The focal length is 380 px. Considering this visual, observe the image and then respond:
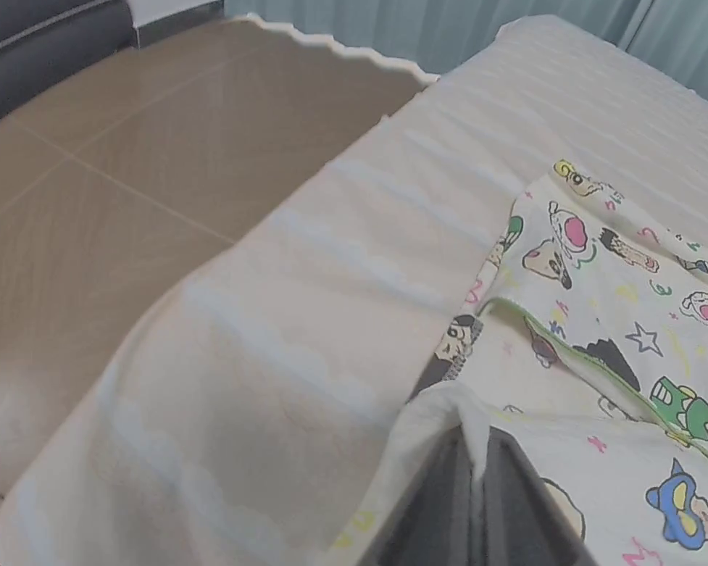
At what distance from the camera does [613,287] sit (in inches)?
9.04

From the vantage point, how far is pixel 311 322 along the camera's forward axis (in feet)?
0.70

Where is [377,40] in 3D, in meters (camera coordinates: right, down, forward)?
(0.046, -0.961, 1.339)

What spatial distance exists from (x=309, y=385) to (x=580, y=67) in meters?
0.75

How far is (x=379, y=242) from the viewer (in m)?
0.25

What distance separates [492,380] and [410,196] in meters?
0.15

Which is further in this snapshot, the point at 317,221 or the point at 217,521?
the point at 317,221

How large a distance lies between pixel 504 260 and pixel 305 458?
17.4 centimetres

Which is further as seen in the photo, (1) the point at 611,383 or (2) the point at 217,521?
(1) the point at 611,383

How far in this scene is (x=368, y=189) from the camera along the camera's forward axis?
0.935 feet

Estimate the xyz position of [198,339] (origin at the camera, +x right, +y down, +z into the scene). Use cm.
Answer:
(-8.2, 3.0, 20.2)

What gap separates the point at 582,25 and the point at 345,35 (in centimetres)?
94.0

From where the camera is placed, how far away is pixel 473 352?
20.2 centimetres

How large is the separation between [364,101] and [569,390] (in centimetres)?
120.3

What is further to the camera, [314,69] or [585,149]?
[314,69]

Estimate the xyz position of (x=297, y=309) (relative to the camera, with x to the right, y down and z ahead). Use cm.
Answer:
(-3.2, 1.5, 21.7)

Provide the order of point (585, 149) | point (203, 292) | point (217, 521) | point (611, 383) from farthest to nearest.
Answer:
point (585, 149), point (203, 292), point (611, 383), point (217, 521)

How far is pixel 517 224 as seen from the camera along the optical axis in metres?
0.26

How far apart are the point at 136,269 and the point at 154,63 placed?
93.5 centimetres

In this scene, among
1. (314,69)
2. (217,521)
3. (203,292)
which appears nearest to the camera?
(217,521)

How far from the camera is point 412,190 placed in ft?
0.94

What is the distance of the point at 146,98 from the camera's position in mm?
1071

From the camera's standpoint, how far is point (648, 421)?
162 mm
